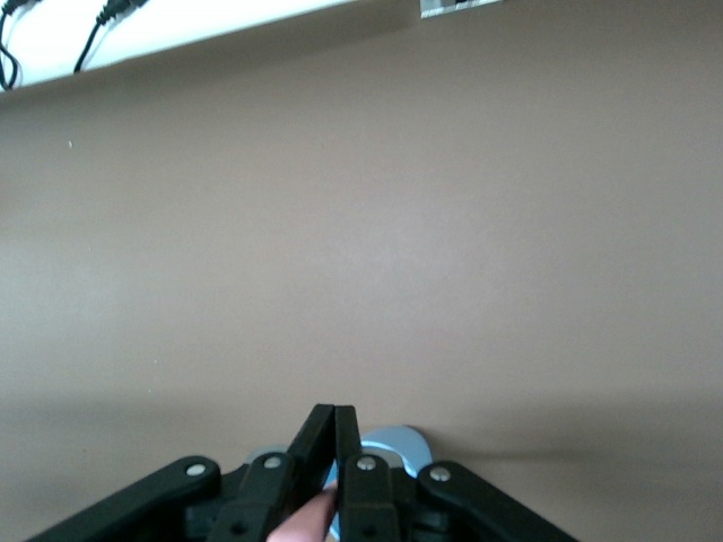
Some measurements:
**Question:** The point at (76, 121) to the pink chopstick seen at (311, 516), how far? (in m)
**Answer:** 0.634 m

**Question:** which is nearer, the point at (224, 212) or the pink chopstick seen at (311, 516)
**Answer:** the pink chopstick seen at (311, 516)

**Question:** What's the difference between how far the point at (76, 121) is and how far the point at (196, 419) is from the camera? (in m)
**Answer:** 0.084 m

